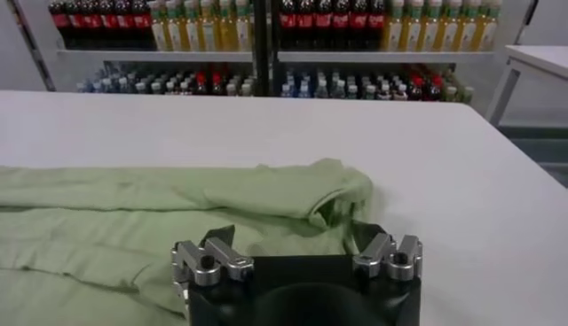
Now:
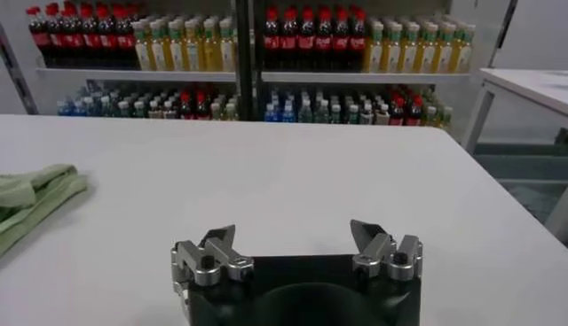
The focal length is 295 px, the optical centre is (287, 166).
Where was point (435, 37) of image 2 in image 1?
[458, 13]
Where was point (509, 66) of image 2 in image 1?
[538, 43]
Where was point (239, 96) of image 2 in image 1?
[255, 78]
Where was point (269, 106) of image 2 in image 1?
[285, 87]
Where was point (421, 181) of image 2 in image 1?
[444, 155]
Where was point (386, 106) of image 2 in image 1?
[404, 87]
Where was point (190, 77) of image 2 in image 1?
[206, 57]
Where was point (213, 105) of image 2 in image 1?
[229, 86]
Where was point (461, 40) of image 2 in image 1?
[486, 15]
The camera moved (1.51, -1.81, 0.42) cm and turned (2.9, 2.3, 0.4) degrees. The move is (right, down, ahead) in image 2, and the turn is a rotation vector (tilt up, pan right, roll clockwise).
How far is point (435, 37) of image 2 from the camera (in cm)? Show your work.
In image 1: (458, 13)
Lens distortion: small
With the camera's turn undone = (458, 13) rotated by (-2.9, -2.3, -0.4) degrees = (438, 33)
Parallax in y = 33 - 37 = -4 px, too small to triangulate
Depth ≈ 118.1 cm
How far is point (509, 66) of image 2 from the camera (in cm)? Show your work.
In image 1: (538, 43)
Lens distortion: small
With the camera's turn undone = (538, 43) rotated by (-2.9, -2.3, -0.4) degrees = (513, 62)
Parallax in x = 513 - 509 = 4 px, too small to triangulate
Depth ≈ 173.6 cm
